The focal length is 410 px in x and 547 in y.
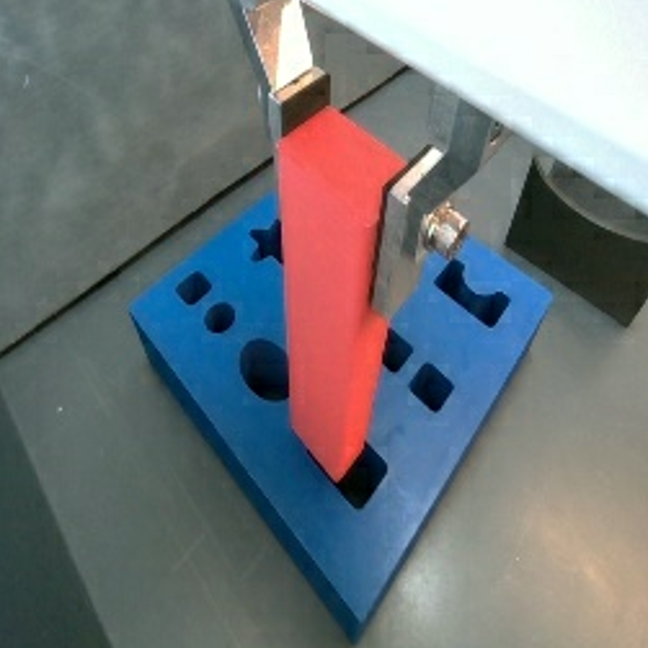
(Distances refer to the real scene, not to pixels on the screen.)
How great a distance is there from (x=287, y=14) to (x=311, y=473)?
6.93 inches

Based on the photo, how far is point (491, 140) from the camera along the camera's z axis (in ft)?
0.324

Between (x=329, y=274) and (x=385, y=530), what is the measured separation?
128 millimetres

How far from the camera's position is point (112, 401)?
316 millimetres

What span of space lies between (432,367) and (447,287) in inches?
3.41

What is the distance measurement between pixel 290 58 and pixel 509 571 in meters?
0.256

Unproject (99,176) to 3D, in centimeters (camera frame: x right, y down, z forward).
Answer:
(-21.1, -10.4, 37.4)

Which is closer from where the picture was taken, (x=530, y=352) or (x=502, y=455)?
(x=502, y=455)

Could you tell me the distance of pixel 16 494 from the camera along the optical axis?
24.8 cm

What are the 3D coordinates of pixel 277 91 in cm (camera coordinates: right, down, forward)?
(-1.5, -5.8, 13.3)

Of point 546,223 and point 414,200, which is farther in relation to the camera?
point 546,223

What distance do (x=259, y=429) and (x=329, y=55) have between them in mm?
388

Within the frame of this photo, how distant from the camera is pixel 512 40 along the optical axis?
0.225 ft

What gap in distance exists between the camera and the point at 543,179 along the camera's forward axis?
1.168 feet

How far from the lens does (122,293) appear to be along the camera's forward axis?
1.228 feet

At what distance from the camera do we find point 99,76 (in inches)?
14.69

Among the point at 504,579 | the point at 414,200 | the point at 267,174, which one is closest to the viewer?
the point at 414,200

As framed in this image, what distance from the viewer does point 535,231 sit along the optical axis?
0.380 metres

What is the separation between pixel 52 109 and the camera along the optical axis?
1.158 ft

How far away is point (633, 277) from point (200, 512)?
0.368m

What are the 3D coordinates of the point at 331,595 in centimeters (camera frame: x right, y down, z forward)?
(0.4, 11.0, 21.8)

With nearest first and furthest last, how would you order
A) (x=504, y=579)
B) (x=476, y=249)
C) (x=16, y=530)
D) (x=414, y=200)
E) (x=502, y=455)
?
(x=414, y=200) < (x=16, y=530) < (x=504, y=579) < (x=502, y=455) < (x=476, y=249)

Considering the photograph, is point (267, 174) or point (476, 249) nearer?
point (476, 249)
